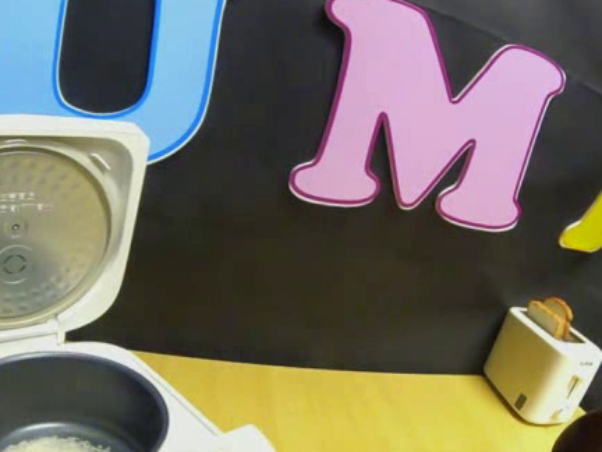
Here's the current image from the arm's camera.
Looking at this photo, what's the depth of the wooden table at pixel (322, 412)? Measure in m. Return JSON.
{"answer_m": 0.615}
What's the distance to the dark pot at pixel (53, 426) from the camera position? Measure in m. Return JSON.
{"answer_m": 0.386}
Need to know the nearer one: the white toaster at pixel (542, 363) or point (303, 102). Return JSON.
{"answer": "point (303, 102)"}
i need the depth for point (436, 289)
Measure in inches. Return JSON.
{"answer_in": 26.6}
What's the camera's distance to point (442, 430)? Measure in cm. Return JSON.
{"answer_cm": 61.6}
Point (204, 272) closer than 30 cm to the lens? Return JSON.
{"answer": false}
